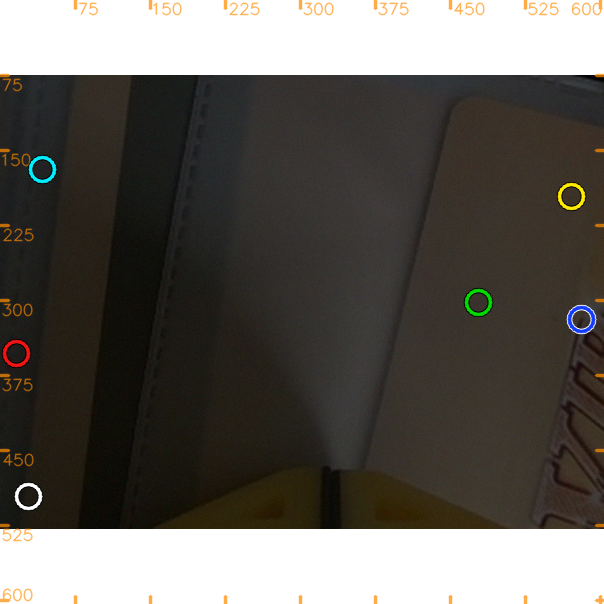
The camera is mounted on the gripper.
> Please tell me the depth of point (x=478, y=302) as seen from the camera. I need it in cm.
9.3
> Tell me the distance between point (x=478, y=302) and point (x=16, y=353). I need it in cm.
5.1
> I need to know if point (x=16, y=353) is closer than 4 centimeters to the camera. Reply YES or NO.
NO
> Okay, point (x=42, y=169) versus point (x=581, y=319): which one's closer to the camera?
point (x=42, y=169)
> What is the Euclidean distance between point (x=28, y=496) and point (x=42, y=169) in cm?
3.3
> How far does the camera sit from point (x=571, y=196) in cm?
9.2
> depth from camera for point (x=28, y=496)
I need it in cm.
8.2
